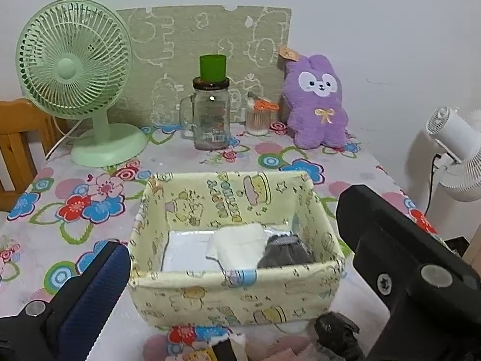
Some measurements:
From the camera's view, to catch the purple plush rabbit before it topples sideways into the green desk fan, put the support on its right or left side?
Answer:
left
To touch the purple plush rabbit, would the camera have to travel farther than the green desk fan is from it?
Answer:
yes
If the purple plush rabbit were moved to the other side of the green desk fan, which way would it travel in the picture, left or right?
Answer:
left
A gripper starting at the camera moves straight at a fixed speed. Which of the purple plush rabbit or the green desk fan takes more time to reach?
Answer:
the purple plush rabbit
